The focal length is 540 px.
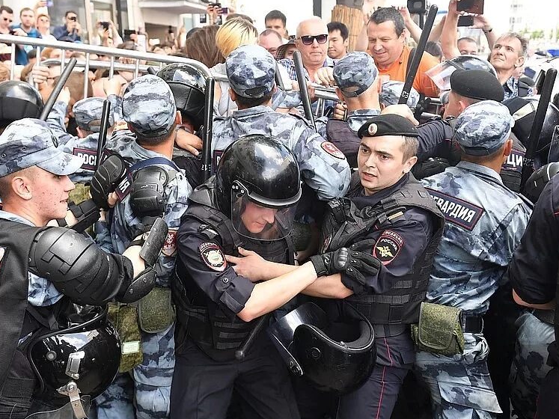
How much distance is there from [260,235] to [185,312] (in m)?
0.65

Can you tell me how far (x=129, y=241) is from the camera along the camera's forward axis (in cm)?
300

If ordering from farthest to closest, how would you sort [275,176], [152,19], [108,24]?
[152,19], [108,24], [275,176]

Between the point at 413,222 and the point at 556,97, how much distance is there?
456cm

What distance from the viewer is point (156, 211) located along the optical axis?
2588 millimetres

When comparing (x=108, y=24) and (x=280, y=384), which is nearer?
(x=280, y=384)

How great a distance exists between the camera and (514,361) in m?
3.12

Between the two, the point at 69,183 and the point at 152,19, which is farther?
the point at 152,19

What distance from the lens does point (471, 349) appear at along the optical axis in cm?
286

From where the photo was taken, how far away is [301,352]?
2.70 metres

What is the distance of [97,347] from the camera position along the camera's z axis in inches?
92.9

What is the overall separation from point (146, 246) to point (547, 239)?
172 centimetres

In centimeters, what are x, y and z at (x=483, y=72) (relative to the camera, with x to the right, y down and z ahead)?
(155, -104, 408)

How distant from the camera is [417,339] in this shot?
287cm

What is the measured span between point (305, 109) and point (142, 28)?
14.8 metres

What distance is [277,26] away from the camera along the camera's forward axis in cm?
781

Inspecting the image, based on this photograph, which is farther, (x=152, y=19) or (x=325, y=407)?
(x=152, y=19)

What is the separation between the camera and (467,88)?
4.05 m

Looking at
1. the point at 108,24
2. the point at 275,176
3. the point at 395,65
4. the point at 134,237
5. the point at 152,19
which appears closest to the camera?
the point at 275,176

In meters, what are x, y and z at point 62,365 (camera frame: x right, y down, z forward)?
(-0.89, 0.64, 2.22)

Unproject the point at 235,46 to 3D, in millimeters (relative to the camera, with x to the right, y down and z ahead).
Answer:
(-409, -1514, 5001)

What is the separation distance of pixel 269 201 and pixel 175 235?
2.22 feet

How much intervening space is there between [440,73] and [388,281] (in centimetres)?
289
